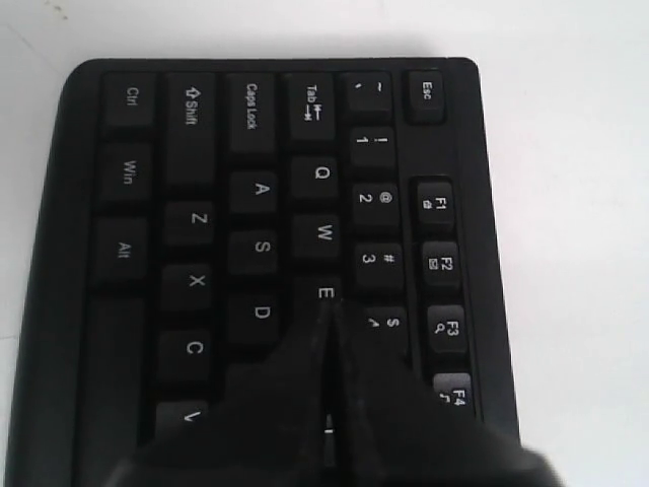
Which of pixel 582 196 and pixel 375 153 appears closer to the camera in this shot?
pixel 375 153

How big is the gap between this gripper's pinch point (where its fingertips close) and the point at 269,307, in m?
0.03

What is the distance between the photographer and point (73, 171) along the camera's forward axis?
0.15 metres

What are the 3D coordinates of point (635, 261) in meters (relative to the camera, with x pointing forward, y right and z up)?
(0.174, 0.107, -0.013)

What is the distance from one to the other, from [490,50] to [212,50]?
0.336 feet

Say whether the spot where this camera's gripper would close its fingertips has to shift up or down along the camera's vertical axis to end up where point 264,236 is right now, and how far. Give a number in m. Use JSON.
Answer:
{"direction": "up", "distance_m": 0.030}

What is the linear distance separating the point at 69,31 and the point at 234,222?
0.320ft

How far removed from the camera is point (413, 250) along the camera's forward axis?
0.15 m

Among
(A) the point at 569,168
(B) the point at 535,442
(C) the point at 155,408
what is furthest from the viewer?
(A) the point at 569,168

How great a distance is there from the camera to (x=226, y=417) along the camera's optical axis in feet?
0.22

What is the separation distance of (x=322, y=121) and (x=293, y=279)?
51mm

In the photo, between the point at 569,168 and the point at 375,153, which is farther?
the point at 569,168

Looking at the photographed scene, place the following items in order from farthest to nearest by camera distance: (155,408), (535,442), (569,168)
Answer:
(569,168) > (535,442) > (155,408)

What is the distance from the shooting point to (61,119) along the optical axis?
0.523 ft

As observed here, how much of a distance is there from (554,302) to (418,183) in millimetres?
63

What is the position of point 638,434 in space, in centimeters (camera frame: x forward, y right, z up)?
(16.1, 10.1, -6.8)

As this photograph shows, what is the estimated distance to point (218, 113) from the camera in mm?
158

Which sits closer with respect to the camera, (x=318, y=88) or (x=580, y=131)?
(x=318, y=88)

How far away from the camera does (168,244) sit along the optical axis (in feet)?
0.48

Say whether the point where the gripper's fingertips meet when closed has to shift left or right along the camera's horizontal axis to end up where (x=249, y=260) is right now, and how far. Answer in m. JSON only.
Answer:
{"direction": "left", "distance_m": 0.023}

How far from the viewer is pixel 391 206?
153 millimetres

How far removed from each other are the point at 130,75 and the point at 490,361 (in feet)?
0.46

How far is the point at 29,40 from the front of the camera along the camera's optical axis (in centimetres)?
17.7

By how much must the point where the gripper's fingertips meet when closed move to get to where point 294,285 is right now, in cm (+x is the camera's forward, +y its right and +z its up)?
(2.6, -1.0, 1.6)

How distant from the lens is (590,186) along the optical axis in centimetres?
17.9

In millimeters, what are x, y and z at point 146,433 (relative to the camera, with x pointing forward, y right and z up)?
(135, -47, -56)

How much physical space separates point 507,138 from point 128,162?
129mm
